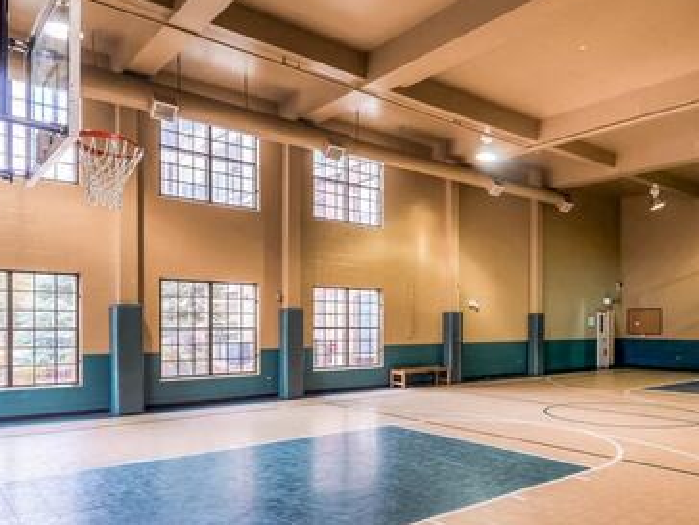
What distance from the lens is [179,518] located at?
16.8 feet

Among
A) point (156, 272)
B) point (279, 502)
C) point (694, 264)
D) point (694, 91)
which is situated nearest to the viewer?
point (279, 502)

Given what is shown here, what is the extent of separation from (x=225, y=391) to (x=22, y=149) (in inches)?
209

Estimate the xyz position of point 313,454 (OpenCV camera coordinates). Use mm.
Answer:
(-411, 2378, 7290)

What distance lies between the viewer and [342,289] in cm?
1377

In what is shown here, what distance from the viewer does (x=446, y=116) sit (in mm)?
11020

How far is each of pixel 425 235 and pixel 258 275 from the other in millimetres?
4643

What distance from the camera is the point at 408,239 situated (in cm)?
1474

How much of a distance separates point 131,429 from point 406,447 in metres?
4.35

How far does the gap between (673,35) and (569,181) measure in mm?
7285

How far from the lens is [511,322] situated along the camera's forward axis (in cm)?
1658

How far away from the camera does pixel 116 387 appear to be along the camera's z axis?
10668 mm

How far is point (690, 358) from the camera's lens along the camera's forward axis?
56.6ft

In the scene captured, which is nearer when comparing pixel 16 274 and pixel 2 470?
pixel 2 470

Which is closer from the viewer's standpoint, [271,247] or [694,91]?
[694,91]

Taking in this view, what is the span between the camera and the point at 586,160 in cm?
1357

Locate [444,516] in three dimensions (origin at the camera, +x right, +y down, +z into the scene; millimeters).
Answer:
(807, 2149, 4800)

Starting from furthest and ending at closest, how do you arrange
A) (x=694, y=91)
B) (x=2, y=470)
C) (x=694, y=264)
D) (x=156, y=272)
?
(x=694, y=264) → (x=156, y=272) → (x=694, y=91) → (x=2, y=470)

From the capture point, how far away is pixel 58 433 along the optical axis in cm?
912

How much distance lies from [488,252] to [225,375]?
7.89 m

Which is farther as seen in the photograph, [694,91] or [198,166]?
[198,166]

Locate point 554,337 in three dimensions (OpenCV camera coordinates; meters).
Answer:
(6.37, 2.33, 17.58)

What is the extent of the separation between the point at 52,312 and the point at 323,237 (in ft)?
17.4
